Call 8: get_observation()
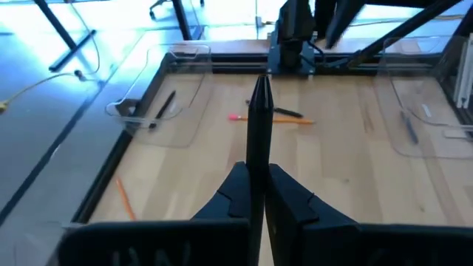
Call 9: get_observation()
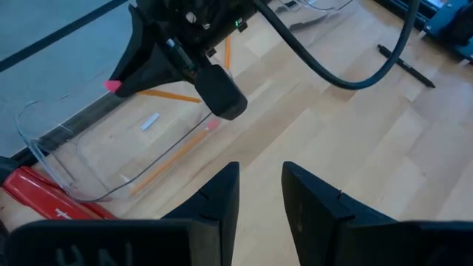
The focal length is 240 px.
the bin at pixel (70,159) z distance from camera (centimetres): 38.9
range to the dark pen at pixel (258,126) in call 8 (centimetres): 9.6
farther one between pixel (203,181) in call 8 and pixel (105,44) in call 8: pixel (105,44) in call 8
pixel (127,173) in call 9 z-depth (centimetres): 38.7
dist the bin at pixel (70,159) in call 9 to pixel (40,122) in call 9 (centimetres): 7.3
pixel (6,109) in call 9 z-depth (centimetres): 129.7
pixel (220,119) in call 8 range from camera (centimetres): 58.3
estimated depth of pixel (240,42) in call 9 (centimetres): 51.0
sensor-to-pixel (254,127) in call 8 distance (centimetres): 9.6
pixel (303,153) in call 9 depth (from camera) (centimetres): 42.5
